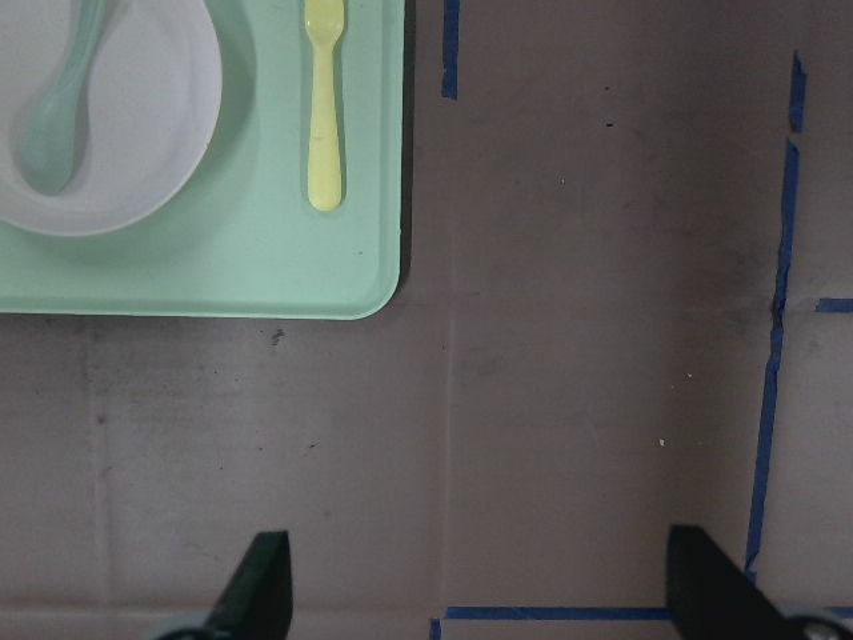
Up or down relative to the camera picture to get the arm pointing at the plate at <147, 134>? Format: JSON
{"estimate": "up"}
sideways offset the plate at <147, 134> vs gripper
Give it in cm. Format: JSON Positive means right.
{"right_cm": -19.9}
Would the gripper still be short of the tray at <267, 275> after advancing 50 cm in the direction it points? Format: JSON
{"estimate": false}
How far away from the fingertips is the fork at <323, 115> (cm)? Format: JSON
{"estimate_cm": 32.5}
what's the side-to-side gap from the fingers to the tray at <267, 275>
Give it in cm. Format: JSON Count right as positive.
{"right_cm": -12.4}
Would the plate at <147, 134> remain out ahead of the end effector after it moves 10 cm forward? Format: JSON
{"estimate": true}
